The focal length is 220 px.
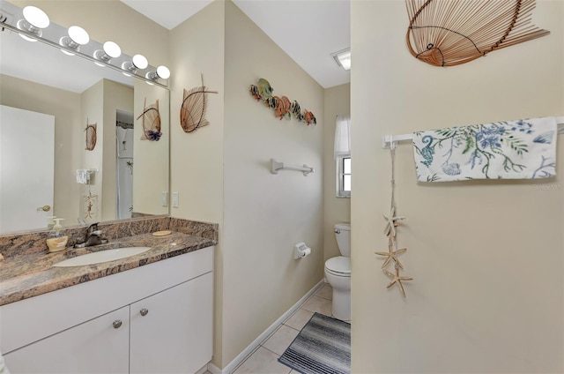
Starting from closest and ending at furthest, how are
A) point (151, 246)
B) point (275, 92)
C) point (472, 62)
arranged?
point (472, 62)
point (151, 246)
point (275, 92)

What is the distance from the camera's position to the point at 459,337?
83 cm

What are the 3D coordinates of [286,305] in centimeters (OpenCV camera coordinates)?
(5, 110, 202)

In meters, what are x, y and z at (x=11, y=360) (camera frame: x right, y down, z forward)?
(-0.91, 0.59, 0.73)

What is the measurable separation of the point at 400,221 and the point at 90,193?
177cm

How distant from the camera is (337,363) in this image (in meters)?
1.51

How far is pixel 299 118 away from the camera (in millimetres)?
2178

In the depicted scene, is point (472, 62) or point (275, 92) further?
point (275, 92)

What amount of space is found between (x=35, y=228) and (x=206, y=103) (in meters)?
1.17

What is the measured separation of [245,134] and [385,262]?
1.18 metres

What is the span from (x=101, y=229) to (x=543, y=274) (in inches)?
83.2

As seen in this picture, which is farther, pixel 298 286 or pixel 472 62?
pixel 298 286

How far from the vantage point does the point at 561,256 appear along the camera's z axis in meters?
0.69

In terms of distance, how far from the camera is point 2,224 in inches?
42.0

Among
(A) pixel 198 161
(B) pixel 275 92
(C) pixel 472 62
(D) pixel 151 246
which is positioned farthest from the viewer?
(B) pixel 275 92

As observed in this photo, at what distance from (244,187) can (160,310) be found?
0.85 m

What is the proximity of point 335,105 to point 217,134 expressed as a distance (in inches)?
69.3

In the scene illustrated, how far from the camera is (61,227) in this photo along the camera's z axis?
1.21 meters

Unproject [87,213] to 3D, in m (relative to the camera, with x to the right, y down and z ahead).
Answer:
(-1.21, 0.17, 1.35)

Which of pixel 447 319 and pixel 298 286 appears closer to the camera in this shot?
pixel 447 319

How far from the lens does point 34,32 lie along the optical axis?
3.75 ft

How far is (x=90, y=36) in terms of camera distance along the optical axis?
4.47 feet

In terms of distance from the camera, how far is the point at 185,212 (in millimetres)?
1605
